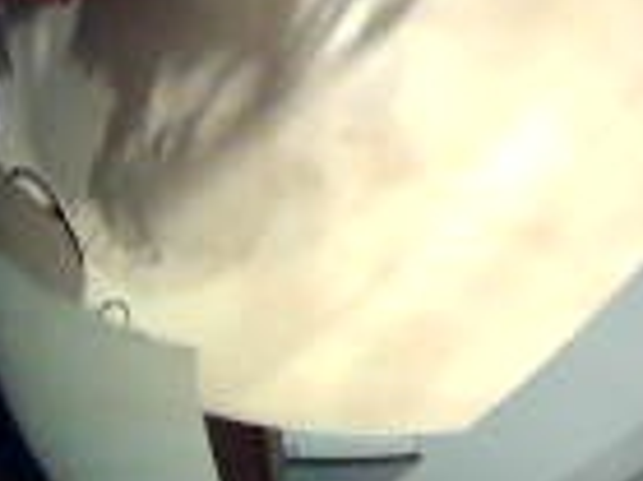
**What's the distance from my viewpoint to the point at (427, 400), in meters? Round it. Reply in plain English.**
The point at (427, 400) sits 0.30 m from the camera.

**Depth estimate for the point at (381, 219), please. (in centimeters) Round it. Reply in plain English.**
The point at (381, 219) sits 17 cm from the camera.

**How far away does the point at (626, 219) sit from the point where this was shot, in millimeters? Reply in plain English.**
Looking through the camera, the point at (626, 219) is about 170 mm away.

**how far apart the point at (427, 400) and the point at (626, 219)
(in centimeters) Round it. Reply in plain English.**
Between the point at (427, 400) and the point at (626, 219), the distance is 23 cm.

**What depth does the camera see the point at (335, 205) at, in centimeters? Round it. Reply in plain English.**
In this image, the depth of the point at (335, 205) is roughly 16 cm.

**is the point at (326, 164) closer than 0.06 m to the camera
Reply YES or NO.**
NO

